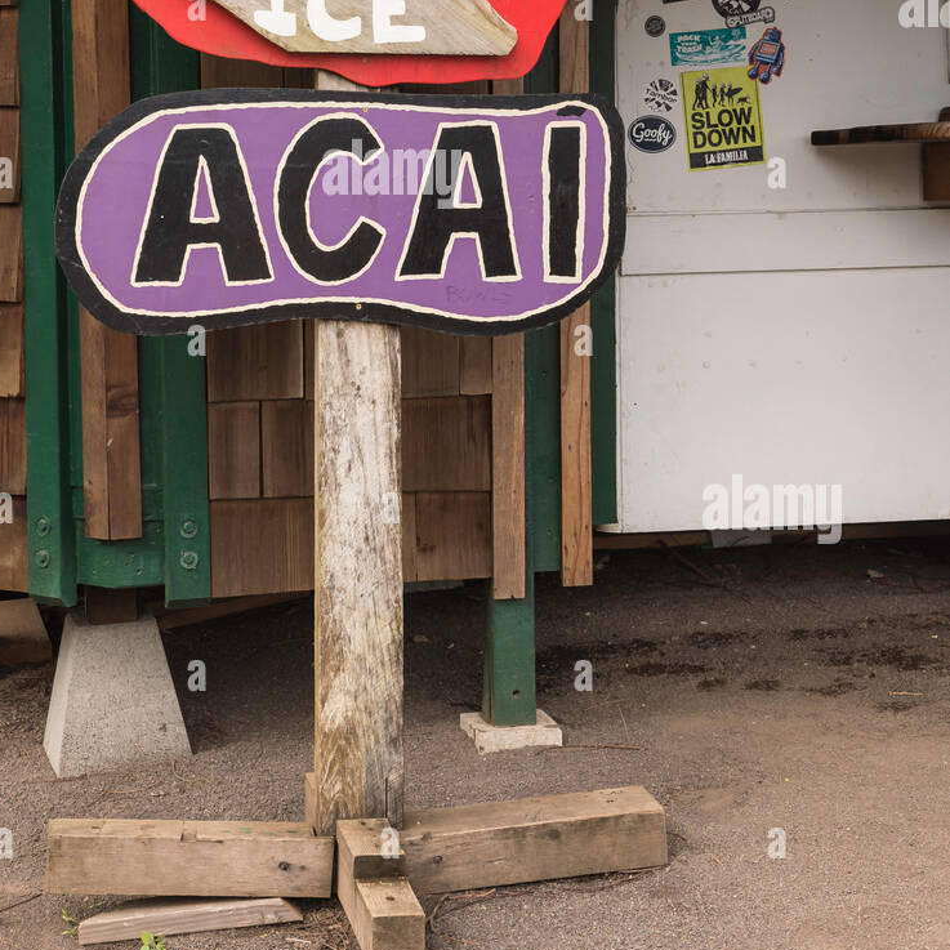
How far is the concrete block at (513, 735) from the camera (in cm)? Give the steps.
Endpoints: (464, 733), (561, 730)
Real size: about 27.1 cm
Apparent size = sqrt((561 - 464)^2 + (733 - 730)^2) = 97 px
Focal length: about 1630 px
Distance from the camera = focal length * real size / apparent size = 1630 * 27.1 / 97 = 455.4 cm
